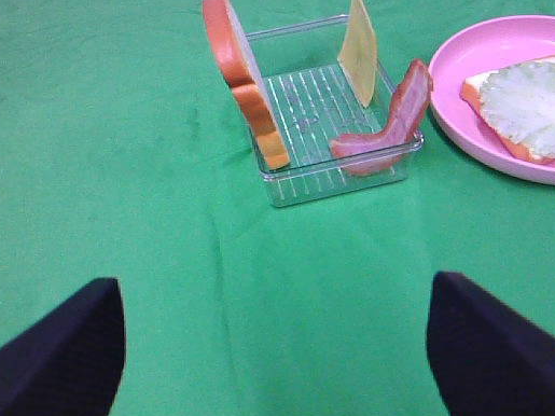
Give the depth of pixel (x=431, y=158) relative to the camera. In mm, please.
Approximately 467 millimetres.

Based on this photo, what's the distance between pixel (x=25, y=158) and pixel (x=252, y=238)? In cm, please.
approx 24.2 centimetres

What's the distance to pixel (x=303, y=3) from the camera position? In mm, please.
About 629 millimetres.

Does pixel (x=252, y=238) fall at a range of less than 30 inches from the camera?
yes

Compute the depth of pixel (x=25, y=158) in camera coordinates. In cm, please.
It's 50.4 centimetres away.

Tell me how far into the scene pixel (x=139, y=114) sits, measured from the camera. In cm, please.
It's roughly 53.1 centimetres from the lens.

